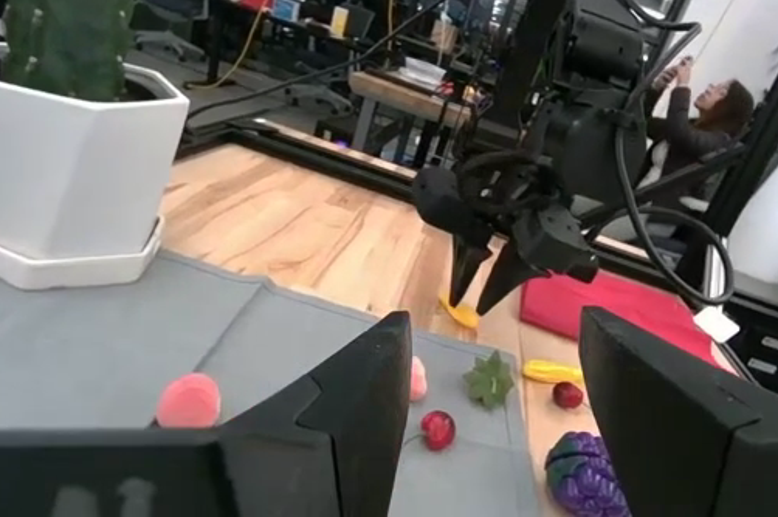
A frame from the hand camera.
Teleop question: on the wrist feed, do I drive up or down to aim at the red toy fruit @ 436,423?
down

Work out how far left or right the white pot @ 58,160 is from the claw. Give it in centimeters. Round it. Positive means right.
-25

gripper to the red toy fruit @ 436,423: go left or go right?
left

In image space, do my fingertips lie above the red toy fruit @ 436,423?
yes

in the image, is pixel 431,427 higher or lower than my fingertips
lower

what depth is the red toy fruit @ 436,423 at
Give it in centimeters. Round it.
33

